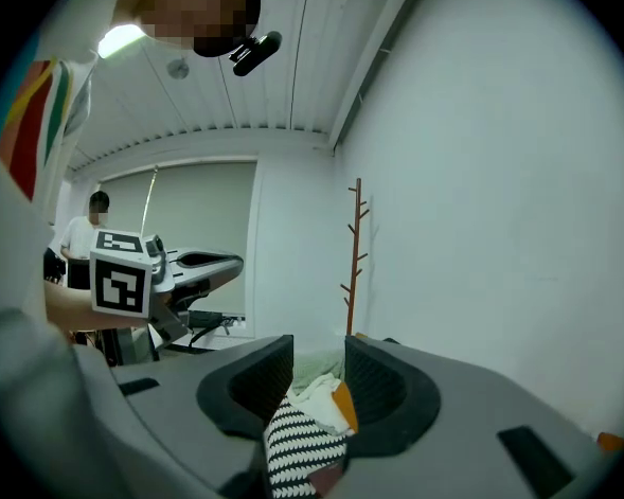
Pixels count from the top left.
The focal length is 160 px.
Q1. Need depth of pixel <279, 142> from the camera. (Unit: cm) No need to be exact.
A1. 191 centimeters

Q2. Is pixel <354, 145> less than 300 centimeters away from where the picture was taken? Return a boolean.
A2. True

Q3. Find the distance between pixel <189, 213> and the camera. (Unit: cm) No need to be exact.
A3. 183 centimeters

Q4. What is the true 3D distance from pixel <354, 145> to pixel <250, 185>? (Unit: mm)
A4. 1357 millimeters

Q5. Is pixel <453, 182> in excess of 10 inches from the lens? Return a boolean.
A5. True

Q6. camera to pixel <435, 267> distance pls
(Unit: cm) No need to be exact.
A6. 58 centimeters

